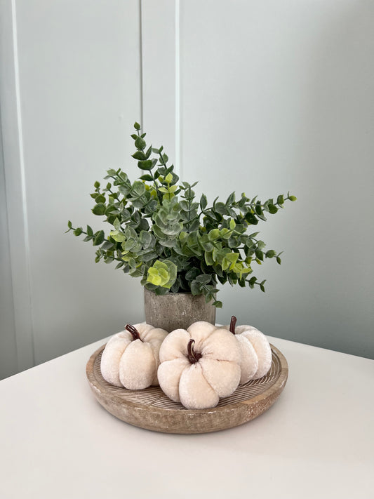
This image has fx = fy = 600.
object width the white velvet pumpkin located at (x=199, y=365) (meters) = 0.121
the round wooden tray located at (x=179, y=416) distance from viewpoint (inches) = 32.4
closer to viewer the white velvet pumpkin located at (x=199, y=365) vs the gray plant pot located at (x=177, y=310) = white velvet pumpkin
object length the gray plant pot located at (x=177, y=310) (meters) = 0.114
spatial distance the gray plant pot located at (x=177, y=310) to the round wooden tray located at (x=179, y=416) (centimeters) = 20.3
